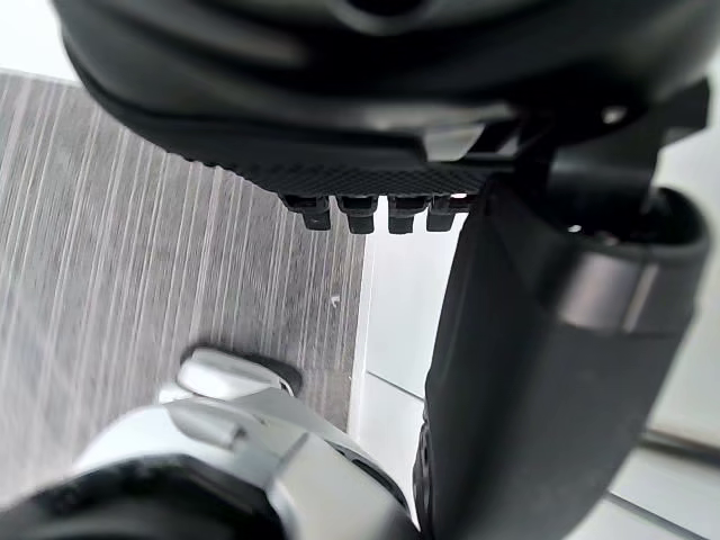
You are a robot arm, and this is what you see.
distance camera the point at (25, 386)
Answer: 19.7 in
I'm trying to figure out if the point at (585, 307) or the point at (440, 455) is closer to the camera. Which?
Answer: the point at (585, 307)
Estimate the camera's range to the point at (2, 161).
Answer: 20.5 in
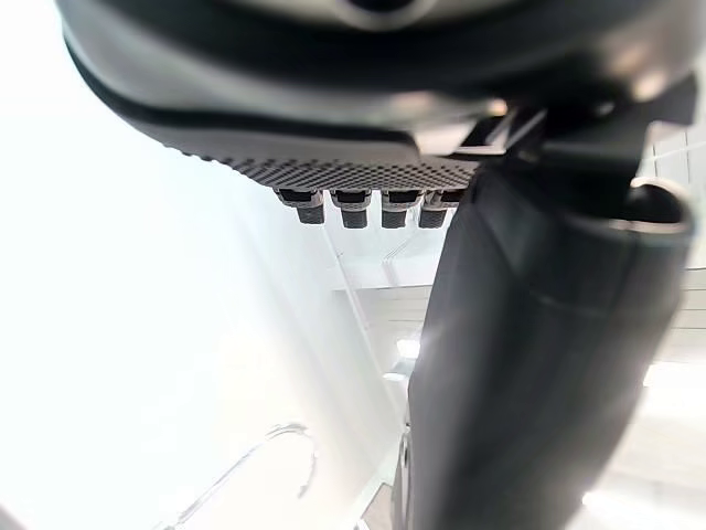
distance camera the point at (672, 266)
Answer: 1.7 in
I'm trying to figure out if the point at (419, 416) or the point at (363, 45) is closer to the camera. Which?
Answer: the point at (363, 45)
Estimate the camera's range to the point at (417, 377).
Answer: 2.7 in
